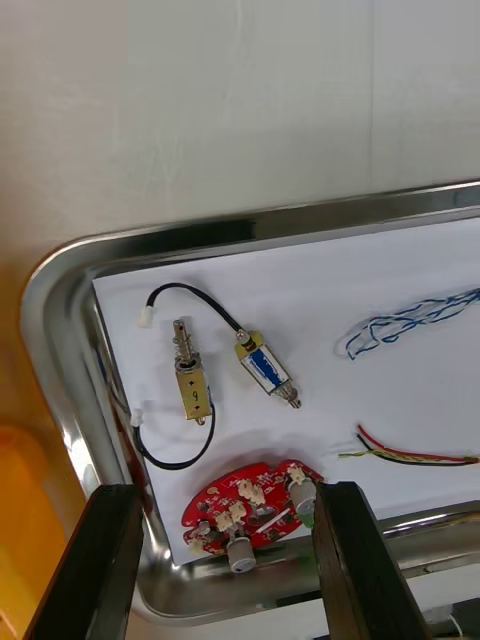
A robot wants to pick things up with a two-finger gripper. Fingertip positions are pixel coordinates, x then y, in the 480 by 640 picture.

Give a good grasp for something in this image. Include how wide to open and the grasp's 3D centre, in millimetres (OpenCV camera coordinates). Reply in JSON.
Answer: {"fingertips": [[154, 371], [223, 354]], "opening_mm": 36, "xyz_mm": [-22, 27, 202]}

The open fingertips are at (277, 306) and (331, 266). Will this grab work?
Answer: No

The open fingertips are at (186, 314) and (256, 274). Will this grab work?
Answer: No

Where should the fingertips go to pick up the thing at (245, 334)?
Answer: [[240, 390], [299, 351]]

